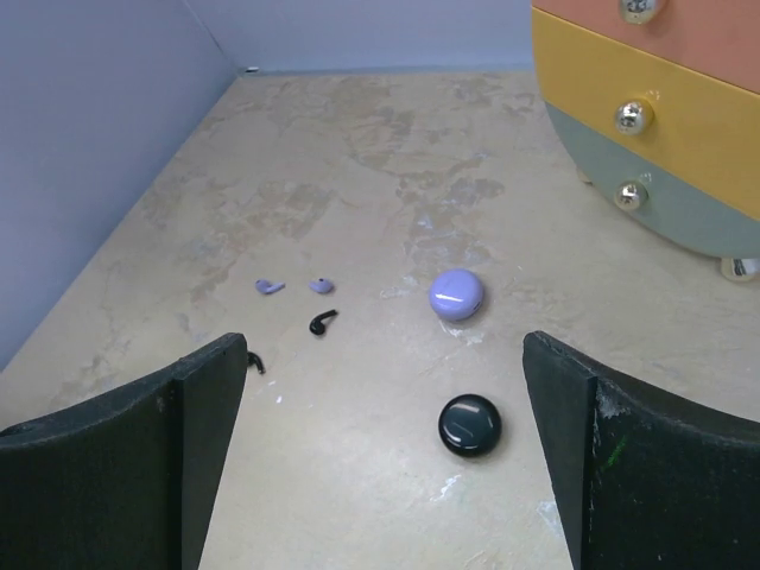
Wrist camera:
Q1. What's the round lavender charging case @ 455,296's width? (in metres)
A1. I'd estimate 0.049m.

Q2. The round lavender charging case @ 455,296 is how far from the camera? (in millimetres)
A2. About 416mm from the camera.

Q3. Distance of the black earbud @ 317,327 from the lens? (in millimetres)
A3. It's about 473mm away.

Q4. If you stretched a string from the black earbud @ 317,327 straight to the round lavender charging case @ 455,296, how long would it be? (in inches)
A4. Roughly 5.8in.

